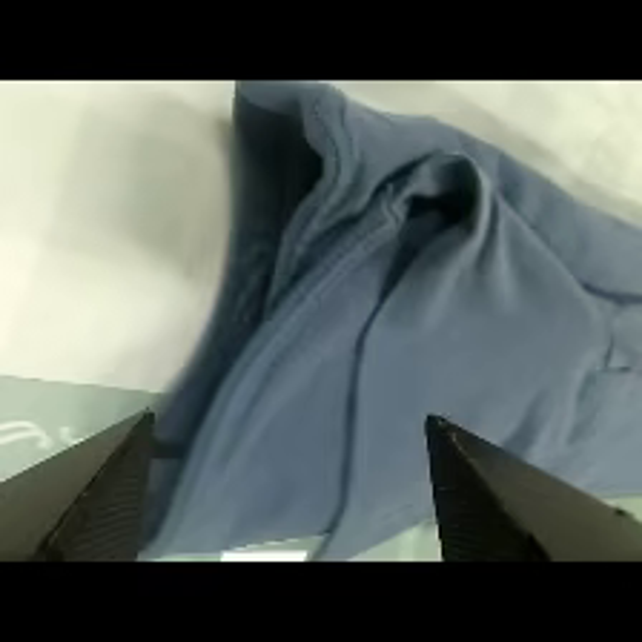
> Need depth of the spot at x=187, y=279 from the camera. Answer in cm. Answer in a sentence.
The camera sees the spot at x=187, y=279 at a depth of 22.7 cm.
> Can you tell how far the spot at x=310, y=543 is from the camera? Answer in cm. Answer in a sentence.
The z-distance from the camera to the spot at x=310, y=543 is 30.4 cm.
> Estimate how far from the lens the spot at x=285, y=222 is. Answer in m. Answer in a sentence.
Seen from the camera, the spot at x=285, y=222 lies at a depth of 0.241 m.
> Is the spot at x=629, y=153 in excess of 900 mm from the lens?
No.
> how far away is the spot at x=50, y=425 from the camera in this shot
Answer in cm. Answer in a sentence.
The z-distance from the camera to the spot at x=50, y=425 is 21.5 cm.
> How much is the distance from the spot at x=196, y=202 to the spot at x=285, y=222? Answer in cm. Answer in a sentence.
The 3D distance between the spot at x=196, y=202 and the spot at x=285, y=222 comes to 3.5 cm.
